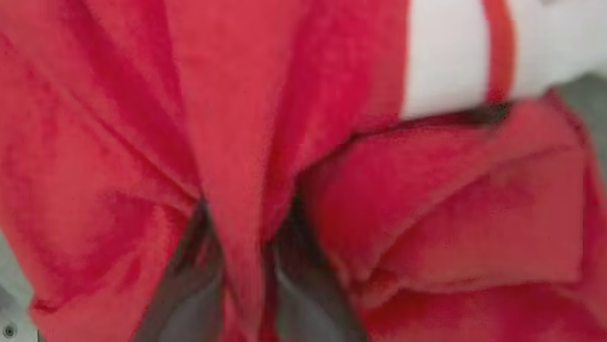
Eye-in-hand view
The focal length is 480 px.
how far away is the surface at (90, 206) from the camera in this shot
[A] 116 millimetres [B] 60 millimetres
-> A
Is the surface at (157, 49) at a shallower depth than the surface at (26, 157)?
[A] Yes [B] No
-> A
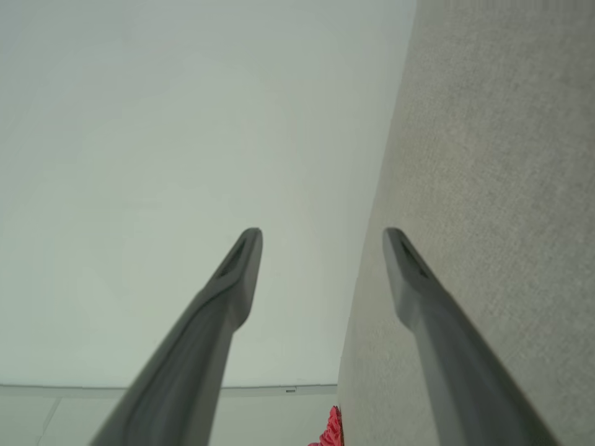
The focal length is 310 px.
how far away is the surface at (165, 197) from the camera in this shot
[A] 715 millimetres [B] 329 millimetres [C] 1554 millimetres [D] 3380 millimetres
-> A
Is the surface at (342, 163) at a shallower depth than the surface at (17, 386)?
[A] Yes [B] No
-> A
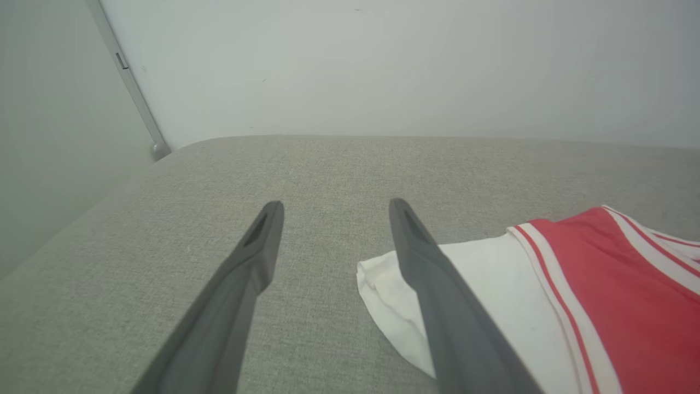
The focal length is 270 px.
how far away is the surface at (54, 266) from the camera in this shot
[A] 232 millimetres [B] 125 millimetres [C] 432 millimetres [D] 67 millimetres
-> A
Is the surface at (227, 143) at a shallower depth than the surface at (449, 154)?
[A] No [B] Yes
-> A
